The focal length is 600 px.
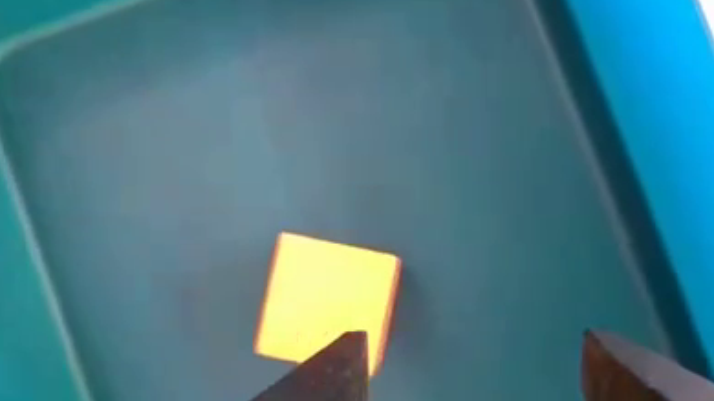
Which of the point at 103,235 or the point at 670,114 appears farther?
the point at 103,235

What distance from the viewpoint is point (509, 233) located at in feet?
0.576

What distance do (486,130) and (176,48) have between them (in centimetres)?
9.8

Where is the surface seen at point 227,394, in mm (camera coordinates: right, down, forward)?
(-39, 59, 180)

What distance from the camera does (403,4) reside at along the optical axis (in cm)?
18.7

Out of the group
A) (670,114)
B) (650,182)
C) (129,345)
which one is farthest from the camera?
(129,345)

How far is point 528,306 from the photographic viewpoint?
0.172 metres

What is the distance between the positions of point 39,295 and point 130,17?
0.088 meters

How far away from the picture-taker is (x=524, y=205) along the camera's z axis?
0.176 metres

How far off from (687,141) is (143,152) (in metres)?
0.153

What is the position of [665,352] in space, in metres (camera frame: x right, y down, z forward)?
(0.092, 0.045, 0.165)

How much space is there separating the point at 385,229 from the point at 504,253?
0.120ft

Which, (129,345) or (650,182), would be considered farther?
(129,345)

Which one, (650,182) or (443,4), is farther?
(443,4)

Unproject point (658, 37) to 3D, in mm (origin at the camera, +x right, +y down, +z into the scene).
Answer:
(71, -38, 135)

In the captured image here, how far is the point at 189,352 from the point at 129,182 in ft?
0.180

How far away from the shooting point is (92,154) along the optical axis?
0.630 feet

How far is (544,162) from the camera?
0.177 m

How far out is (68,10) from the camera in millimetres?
193

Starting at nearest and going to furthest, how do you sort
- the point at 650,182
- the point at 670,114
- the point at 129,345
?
1. the point at 670,114
2. the point at 650,182
3. the point at 129,345

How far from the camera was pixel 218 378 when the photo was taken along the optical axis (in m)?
0.181

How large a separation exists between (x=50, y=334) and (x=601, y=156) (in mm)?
171

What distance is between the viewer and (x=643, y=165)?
6.31 inches
